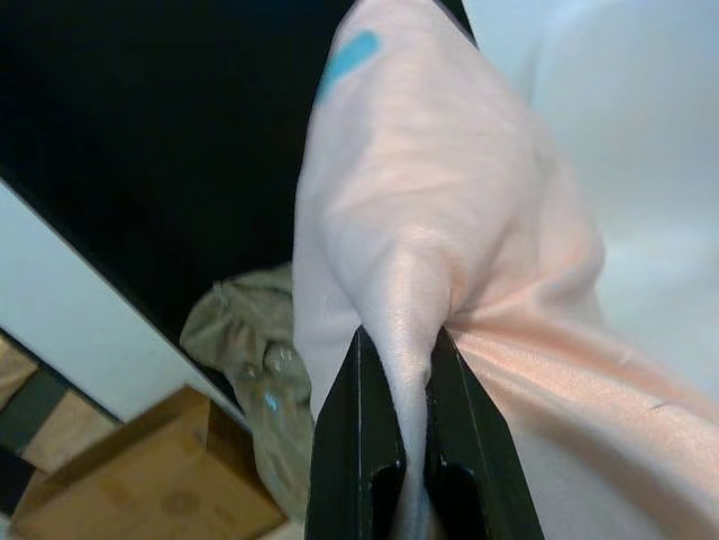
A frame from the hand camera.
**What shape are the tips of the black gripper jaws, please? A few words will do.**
Tapered, narrowing to a point

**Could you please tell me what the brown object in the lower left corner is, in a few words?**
A cardboard box

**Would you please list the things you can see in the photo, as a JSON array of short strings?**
["pale pink fabric", "black gripper jaws", "crumpled olive-beige fabric", "cardboard box", "white surface", "large black area"]

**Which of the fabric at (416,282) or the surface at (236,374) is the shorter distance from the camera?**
The fabric at (416,282)

